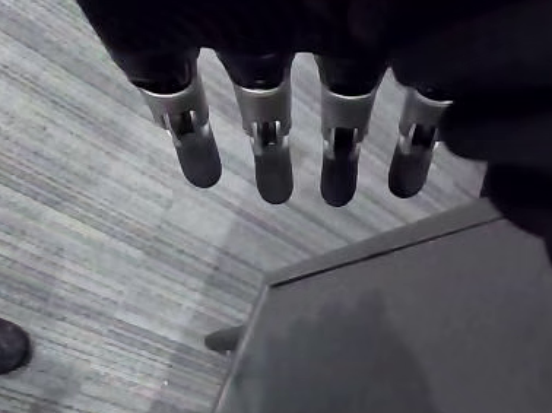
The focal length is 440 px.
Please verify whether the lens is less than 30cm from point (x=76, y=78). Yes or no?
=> no
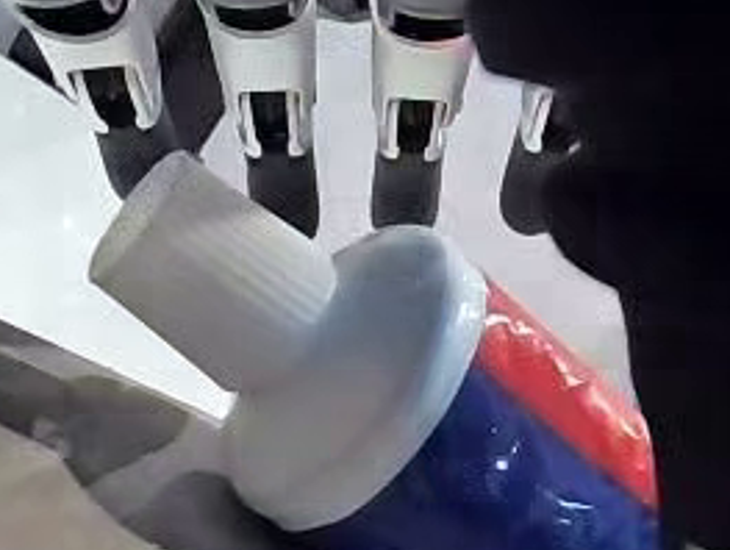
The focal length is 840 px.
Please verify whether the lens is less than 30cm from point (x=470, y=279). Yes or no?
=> yes
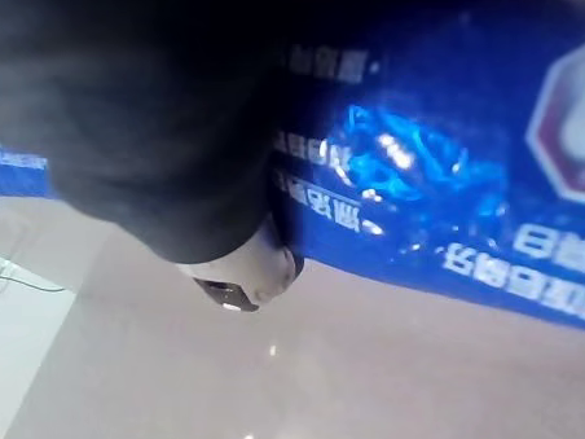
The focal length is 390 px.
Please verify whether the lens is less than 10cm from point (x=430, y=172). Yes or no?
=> yes
